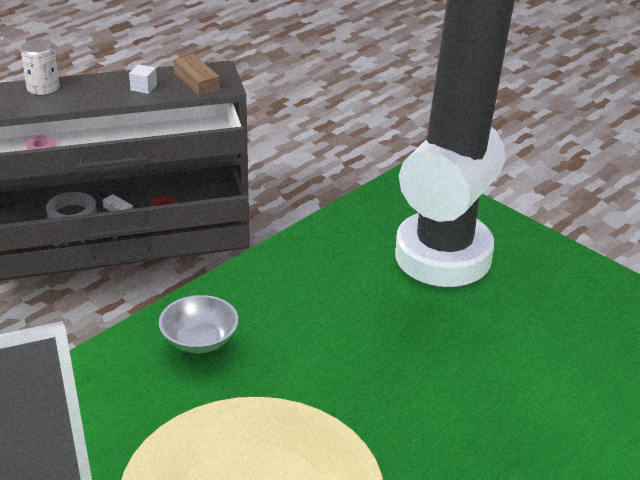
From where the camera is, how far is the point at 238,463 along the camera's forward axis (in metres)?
1.059

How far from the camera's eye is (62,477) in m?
0.945

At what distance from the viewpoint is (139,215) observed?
257.7 cm

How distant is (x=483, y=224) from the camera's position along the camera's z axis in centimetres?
132.3

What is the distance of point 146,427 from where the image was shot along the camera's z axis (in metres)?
1.099

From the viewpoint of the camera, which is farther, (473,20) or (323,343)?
(323,343)

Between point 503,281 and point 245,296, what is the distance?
29.5 cm

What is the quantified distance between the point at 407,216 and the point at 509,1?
1.191 feet

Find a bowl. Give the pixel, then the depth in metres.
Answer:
[198,323], 1.218 metres

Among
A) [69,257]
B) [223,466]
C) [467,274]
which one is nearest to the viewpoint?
[223,466]

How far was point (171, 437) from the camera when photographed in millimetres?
1069

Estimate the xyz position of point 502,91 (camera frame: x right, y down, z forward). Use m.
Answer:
(0.576, -0.469, 3.576)

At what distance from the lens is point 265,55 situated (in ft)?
12.272

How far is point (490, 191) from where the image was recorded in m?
3.118

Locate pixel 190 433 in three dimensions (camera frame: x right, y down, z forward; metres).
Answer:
(-0.123, 0.184, 1.076)

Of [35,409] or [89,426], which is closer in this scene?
[35,409]

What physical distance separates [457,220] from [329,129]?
213.9 centimetres

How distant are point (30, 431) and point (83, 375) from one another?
0.236 m
